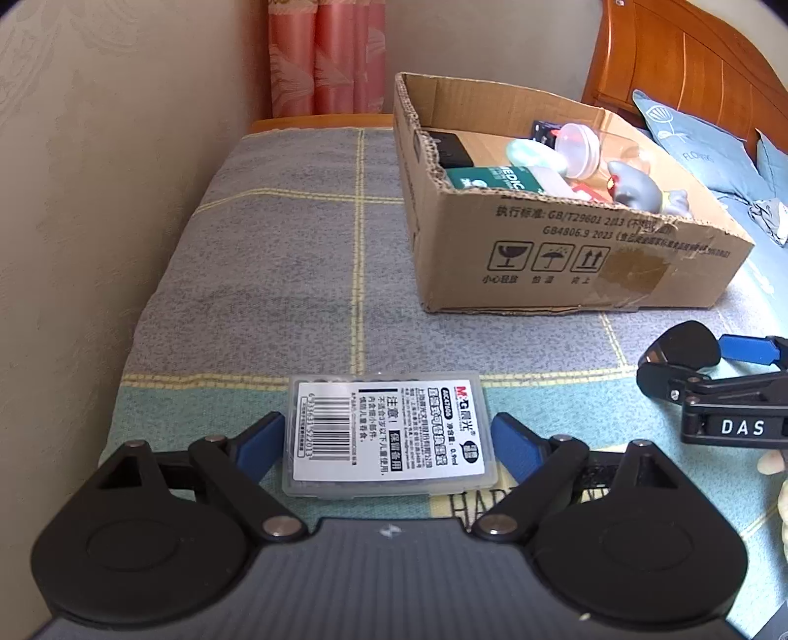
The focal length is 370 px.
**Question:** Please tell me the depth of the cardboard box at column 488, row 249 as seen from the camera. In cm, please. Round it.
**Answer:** 16

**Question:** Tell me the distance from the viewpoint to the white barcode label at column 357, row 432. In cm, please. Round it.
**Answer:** 14

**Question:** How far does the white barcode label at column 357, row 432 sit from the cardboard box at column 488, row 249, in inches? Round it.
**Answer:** 4

